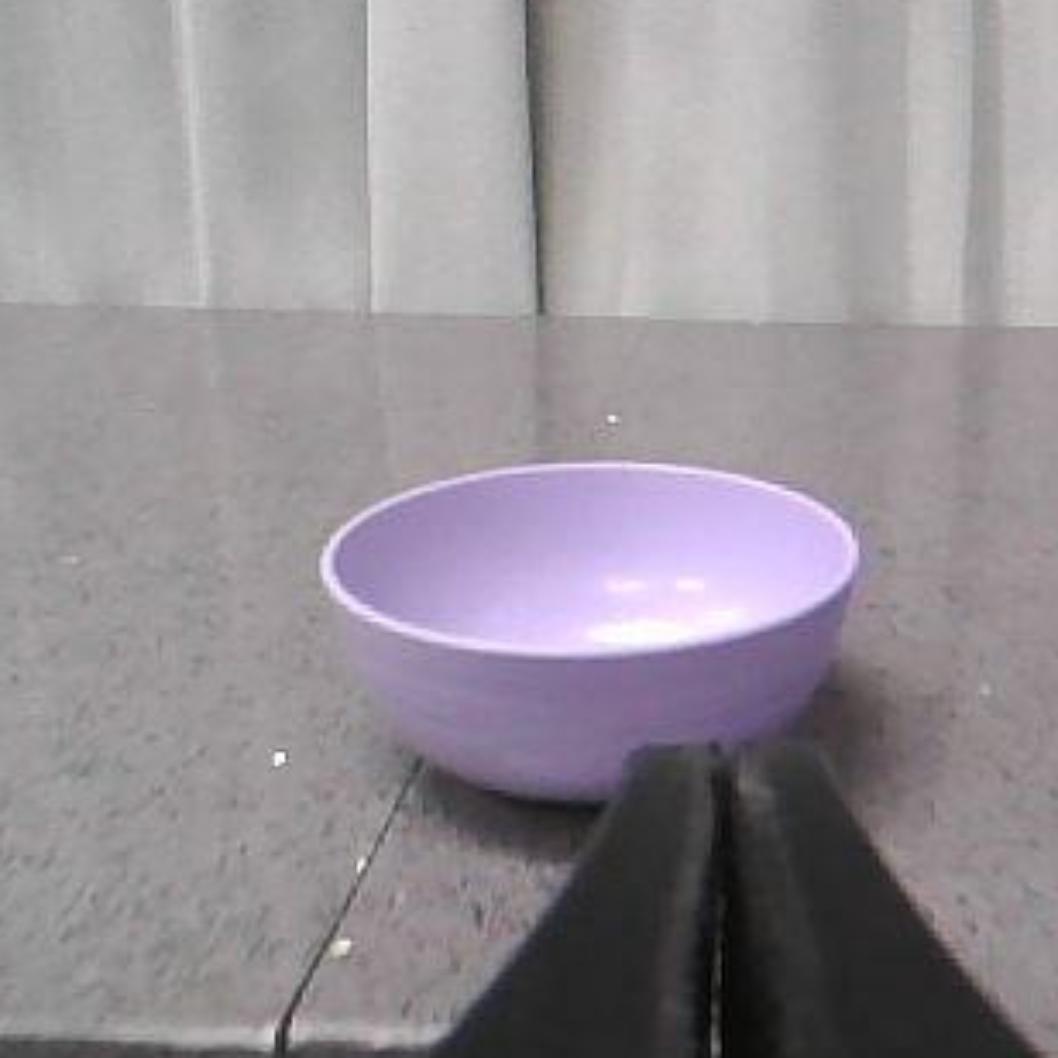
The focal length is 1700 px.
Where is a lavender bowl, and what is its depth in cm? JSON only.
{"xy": [551, 620], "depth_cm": 47.4}
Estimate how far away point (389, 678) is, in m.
0.390
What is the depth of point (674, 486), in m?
0.484
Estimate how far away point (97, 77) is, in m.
0.944
